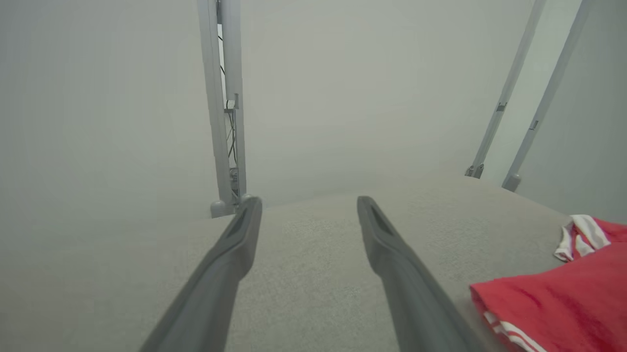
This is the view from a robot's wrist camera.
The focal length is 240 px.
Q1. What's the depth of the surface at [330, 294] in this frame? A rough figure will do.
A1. It's 24 centimetres away.

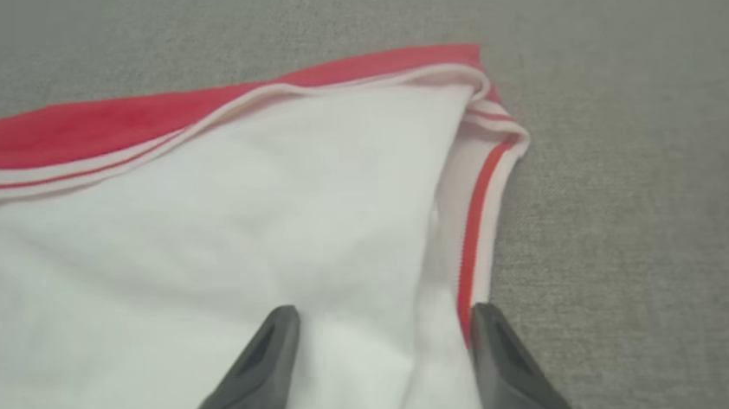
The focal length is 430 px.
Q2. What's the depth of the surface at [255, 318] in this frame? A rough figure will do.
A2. It's 10 centimetres away.

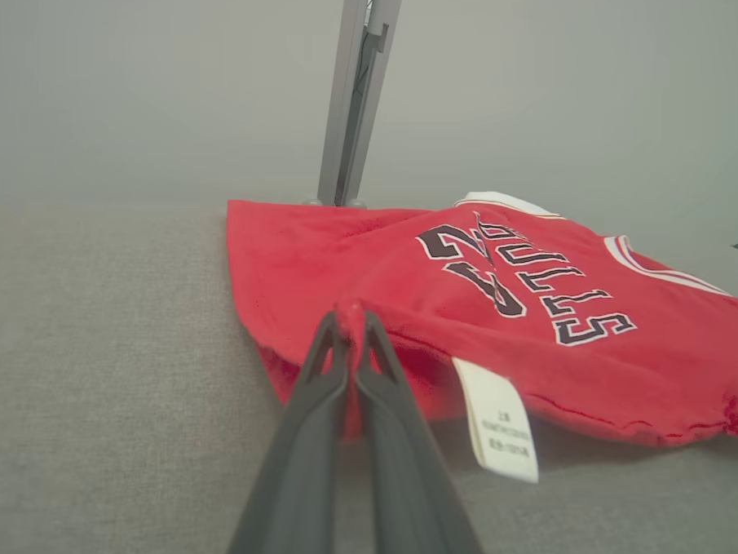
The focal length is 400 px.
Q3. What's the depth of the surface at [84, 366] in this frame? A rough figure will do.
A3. It's 19 centimetres away.

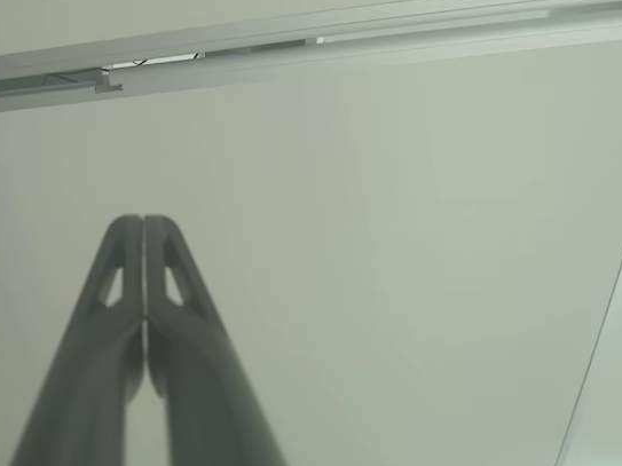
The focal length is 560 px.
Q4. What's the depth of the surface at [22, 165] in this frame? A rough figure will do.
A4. It's 68 centimetres away.

